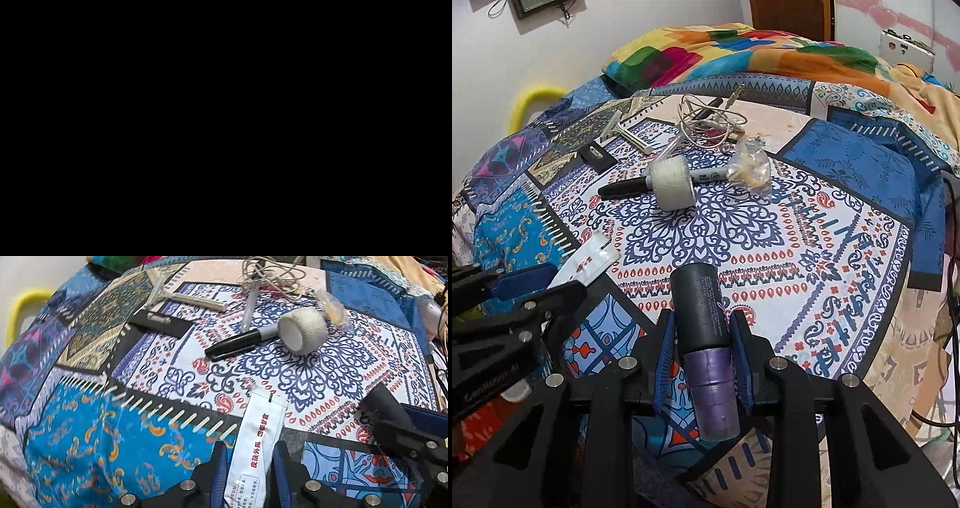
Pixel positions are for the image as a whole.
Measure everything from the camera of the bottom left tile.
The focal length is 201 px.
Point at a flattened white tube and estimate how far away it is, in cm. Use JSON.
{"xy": [254, 458], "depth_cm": 11.3}
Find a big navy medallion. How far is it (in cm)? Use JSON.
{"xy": [303, 370], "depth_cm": 15.8}
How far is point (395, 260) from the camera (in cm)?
31.7
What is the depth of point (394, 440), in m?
0.10
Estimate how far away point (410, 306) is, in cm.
22.2
